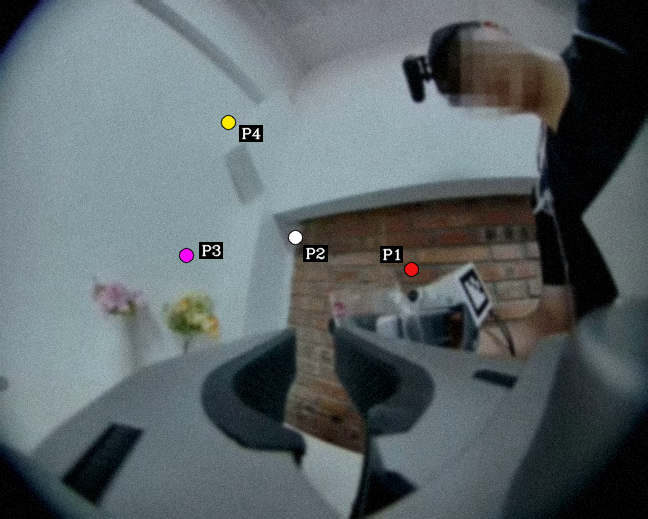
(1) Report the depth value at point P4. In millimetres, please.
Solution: 525
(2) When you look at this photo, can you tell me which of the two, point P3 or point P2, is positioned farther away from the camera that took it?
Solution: point P2
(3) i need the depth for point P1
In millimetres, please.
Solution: 469
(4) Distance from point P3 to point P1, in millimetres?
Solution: 721
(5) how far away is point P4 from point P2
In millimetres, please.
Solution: 626
